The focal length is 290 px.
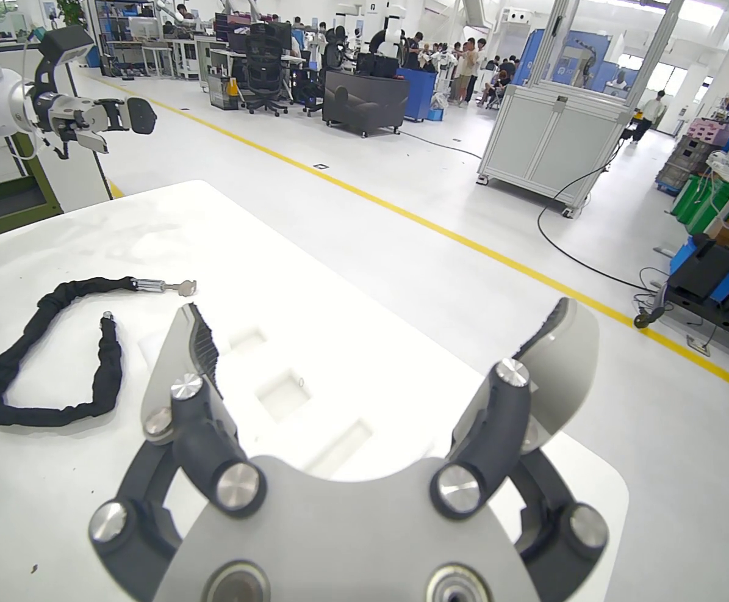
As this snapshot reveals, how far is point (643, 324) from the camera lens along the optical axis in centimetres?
149.3

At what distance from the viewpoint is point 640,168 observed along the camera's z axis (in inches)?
178.44

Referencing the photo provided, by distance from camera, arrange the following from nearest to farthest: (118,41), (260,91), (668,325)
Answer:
(668,325)
(260,91)
(118,41)

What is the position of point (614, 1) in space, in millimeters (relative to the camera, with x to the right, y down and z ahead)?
(2981, -3537, 2809)

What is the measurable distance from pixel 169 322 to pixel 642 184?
238.08 inches

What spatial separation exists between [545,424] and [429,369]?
1.075ft

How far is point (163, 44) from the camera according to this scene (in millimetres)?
3573

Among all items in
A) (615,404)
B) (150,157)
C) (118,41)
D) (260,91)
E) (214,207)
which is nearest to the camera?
(214,207)

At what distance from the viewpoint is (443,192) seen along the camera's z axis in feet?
8.396

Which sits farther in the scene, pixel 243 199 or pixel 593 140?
pixel 593 140

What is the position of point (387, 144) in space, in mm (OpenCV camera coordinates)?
(265, -1881, 3353)

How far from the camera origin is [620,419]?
1086mm

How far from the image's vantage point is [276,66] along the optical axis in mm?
2789

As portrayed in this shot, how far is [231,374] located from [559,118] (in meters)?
3.030

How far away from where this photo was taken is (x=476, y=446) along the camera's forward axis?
0.067 meters

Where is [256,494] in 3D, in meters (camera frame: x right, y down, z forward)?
(-0.021, 0.038, 0.057)

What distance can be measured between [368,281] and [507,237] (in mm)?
1249

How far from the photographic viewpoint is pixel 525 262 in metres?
1.848

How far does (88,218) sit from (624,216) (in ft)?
13.446

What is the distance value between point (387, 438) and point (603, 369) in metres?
1.431

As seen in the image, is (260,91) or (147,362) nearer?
(147,362)

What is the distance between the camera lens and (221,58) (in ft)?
10.094

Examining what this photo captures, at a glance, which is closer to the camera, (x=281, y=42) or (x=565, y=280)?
(x=565, y=280)
